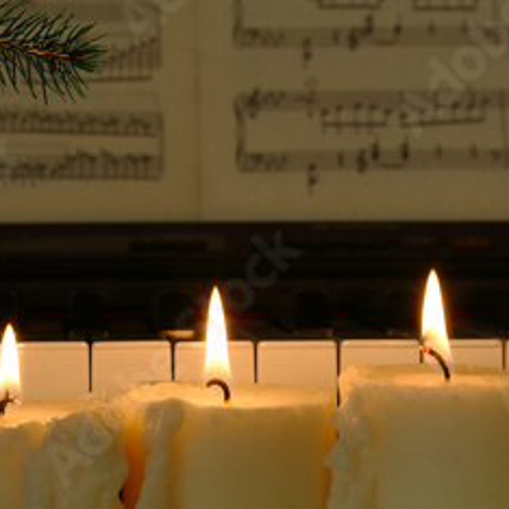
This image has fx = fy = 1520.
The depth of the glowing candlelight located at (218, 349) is 424 mm.
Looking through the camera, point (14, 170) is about 597 mm away.
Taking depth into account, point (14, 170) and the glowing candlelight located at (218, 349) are 200 mm apart.
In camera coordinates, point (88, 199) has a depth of 600 mm.
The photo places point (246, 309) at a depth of 589 mm.
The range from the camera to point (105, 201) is 601 mm.
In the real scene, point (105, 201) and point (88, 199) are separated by 7 mm, point to point.
